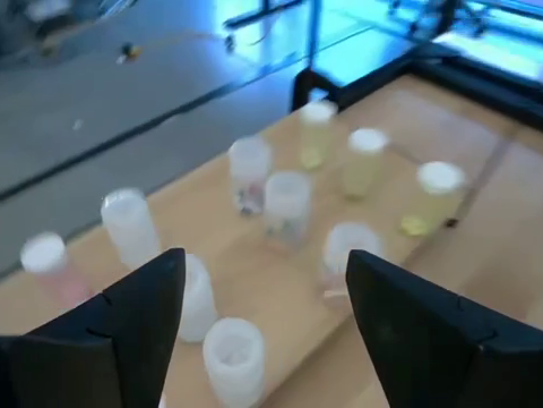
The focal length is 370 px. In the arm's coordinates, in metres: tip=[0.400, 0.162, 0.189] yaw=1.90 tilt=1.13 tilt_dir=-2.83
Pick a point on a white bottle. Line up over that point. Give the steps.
White bottle: pixel (232, 357)
Where the gripper would land: below the picture
Offset right in the picture ≈ -0.010 m
Offset up in the picture ≈ 0.015 m
Picture right, in the arm's axes = (cos(yaw), sin(yaw)) = (cos(1.90), sin(1.90)) = (-0.323, 0.946)
Picture up, in the arm's axes = (-sin(yaw), cos(yaw)) = (-0.946, -0.323)
Move = offset right * picture right + offset up * picture up = -0.010 * (-0.323, 0.946) + 0.015 * (-0.946, -0.323) = (-0.011, -0.014) m
New position = tip + move = (0.400, 0.162) + (-0.011, -0.014) = (0.389, 0.148) m
Length of the move = sqrt((-0.011)^2 + (-0.014)^2) = 0.018 m
Lined up already (within 0.02 m)? 0.018 < 0.02, so yes
